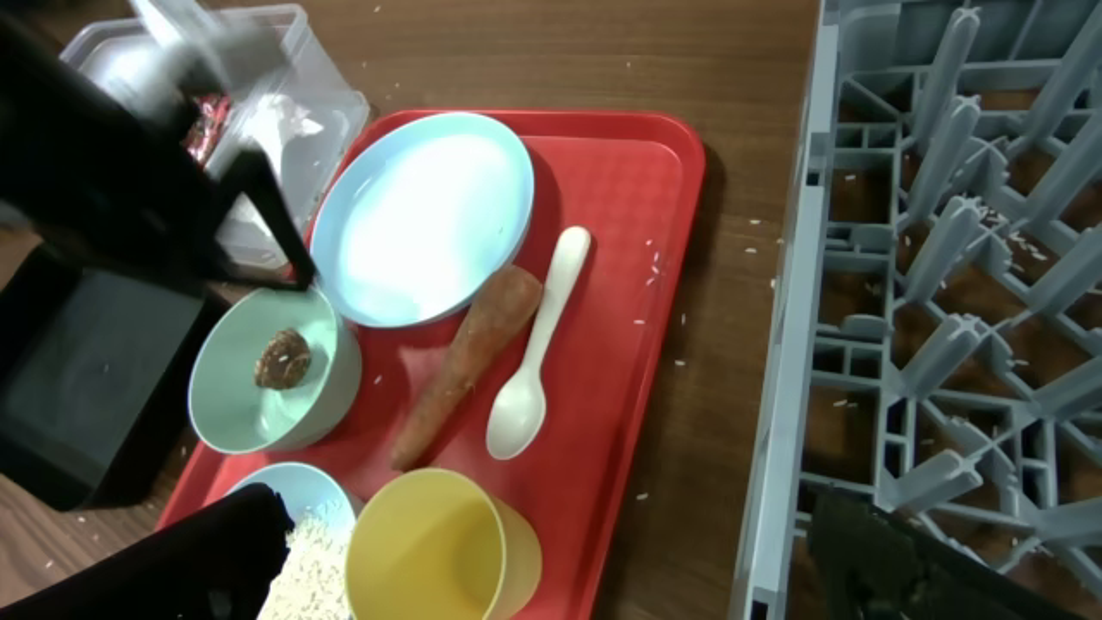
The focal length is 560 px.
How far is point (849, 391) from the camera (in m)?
0.286
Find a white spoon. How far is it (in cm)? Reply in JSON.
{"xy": [519, 412], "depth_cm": 33.0}
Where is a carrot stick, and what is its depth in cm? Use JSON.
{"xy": [507, 298], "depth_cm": 33.9}
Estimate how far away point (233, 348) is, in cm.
39.3
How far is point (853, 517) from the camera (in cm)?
8.3
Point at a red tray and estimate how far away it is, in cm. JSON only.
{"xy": [617, 162], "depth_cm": 39.5}
